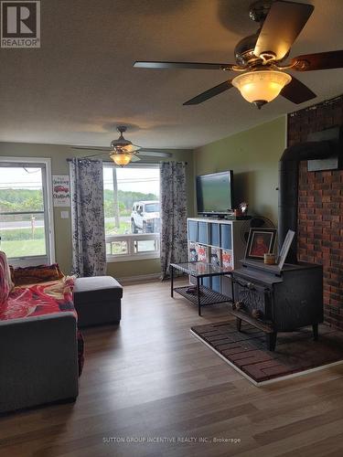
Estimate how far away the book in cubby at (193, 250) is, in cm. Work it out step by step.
Edge pixels: (192, 242), (193, 261)
Physical size ≈ 30.7 cm
Apparent size = sqrt((193 - 192)^2 + (261 - 242)^2) = 19 px
Focal length ≈ 320 px
Distance = focal length * physical size / apparent size = 320 * 30.7 / 19 = 517.1 cm
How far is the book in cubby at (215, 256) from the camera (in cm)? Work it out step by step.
Edge pixels: (215, 247), (215, 266)
Physical size ≈ 27.8 cm
Apparent size = 266 - 247 = 19 px
Distance = focal length * physical size / apparent size = 320 * 27.8 / 19 = 468.2 cm
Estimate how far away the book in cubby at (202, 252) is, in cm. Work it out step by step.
Edge pixels: (200, 243), (200, 261)
Physical size ≈ 27.9 cm
Apparent size = 261 - 243 = 18 px
Distance = focal length * physical size / apparent size = 320 * 27.9 / 18 = 496.0 cm
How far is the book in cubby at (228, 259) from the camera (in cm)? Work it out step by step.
Edge pixels: (226, 250), (227, 269)
Physical size ≈ 25.6 cm
Apparent size = sqrt((227 - 226)^2 + (269 - 250)^2) = 19 px
Distance = focal length * physical size / apparent size = 320 * 25.6 / 19 = 431.2 cm
